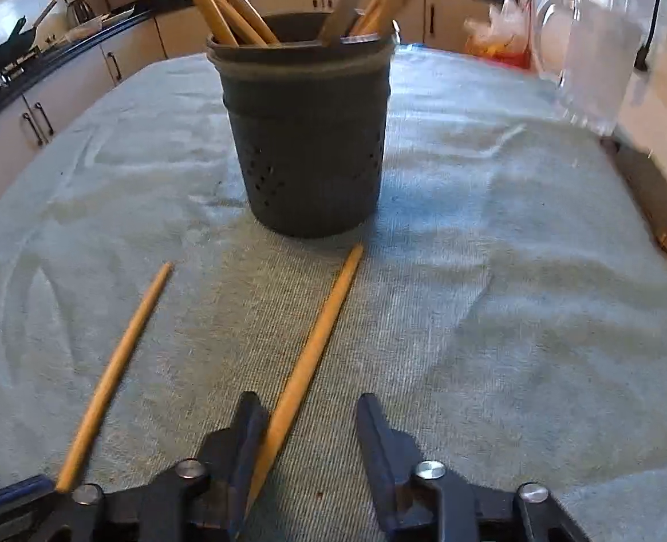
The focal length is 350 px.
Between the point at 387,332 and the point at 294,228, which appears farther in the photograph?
the point at 294,228

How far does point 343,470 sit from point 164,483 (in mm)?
68

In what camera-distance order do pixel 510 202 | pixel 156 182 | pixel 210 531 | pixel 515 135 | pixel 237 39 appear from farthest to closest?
pixel 515 135
pixel 156 182
pixel 510 202
pixel 237 39
pixel 210 531

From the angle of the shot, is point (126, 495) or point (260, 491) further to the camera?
point (260, 491)

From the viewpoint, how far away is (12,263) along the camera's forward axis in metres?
0.183

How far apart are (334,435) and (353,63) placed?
13.5 centimetres

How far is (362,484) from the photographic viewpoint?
0.349 ft

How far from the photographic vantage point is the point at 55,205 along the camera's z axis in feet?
0.727

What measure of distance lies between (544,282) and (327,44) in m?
0.149

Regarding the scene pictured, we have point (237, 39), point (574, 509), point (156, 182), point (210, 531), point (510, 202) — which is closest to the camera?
point (210, 531)

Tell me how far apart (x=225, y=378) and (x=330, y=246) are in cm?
8.2

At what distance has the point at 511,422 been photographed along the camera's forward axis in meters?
0.118

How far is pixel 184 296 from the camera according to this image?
0.159 meters

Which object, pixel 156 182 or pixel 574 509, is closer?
pixel 574 509

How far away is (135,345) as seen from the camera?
0.142 meters

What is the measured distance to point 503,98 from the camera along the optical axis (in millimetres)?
311

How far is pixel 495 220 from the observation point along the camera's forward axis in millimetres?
189

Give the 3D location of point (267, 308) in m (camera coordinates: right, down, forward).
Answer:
(-0.029, 0.017, 0.154)

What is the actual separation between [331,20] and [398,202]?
0.116 metres

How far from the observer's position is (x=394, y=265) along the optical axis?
16.8cm

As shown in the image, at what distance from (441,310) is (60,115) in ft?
4.069

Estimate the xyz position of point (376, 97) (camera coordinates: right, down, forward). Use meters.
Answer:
(0.018, -0.072, 0.131)

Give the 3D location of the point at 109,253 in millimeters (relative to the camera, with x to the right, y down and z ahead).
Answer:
(-134, -14, 181)
